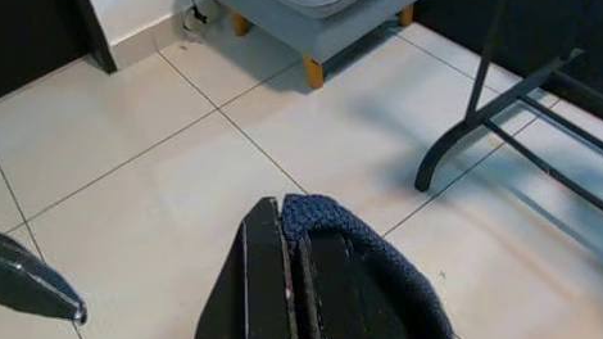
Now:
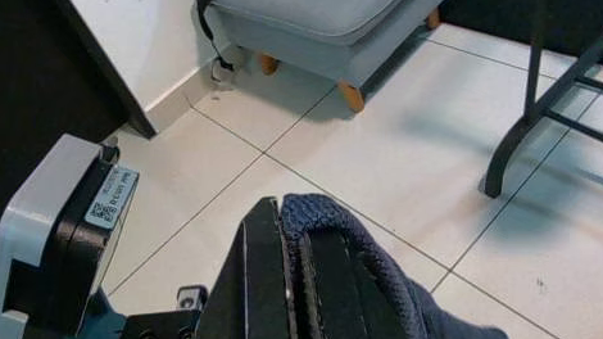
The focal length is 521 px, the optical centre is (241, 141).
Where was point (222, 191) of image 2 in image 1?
[169, 138]
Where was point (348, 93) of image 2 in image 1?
[310, 68]
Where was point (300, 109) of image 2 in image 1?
[262, 75]
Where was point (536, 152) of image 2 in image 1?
[469, 157]
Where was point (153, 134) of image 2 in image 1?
[114, 70]
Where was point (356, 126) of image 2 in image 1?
[311, 101]
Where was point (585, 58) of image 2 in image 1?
[530, 80]
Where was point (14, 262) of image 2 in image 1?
moved
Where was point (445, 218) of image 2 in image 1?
[373, 202]
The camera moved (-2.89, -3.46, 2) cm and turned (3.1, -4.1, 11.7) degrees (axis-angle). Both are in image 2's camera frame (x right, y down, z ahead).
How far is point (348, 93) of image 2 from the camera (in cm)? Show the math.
Same point in image 1: (310, 68)
Lens distortion: small
Without the rotation = (310, 68) rotated by (-3.1, 4.1, -11.7) degrees = (334, 79)
Shift in x = 334 − 348 = -14 px
Pixels from centre = 334 − 241 = 93 px
Depth = (focal length × move right − pixels from centre × move ahead) ÷ shift = (521 × (-2.89) − 93 × 2) ÷ (-14) = (-1505.69 − 186) ÷ (-14) = -1691.69 ÷ (-14) = 120.8 cm
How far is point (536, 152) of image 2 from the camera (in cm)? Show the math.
Same point in image 1: (469, 157)
Lens distortion: small
Without the rotation = (469, 157) rotated by (-3.1, 4.1, -11.7) degrees = (516, 134)
Shift in x = 516 − 536 = -20 px
Pixels from centre = 516 − 241 = 275 px
Depth = (focal length × move right − pixels from centre × move ahead) ÷ shift = (521 × (-2.89) − 275 × 2) ÷ (-20) = (-1505.69 − 550) ÷ (-20) = -2055.69 ÷ (-20) = 102.8 cm
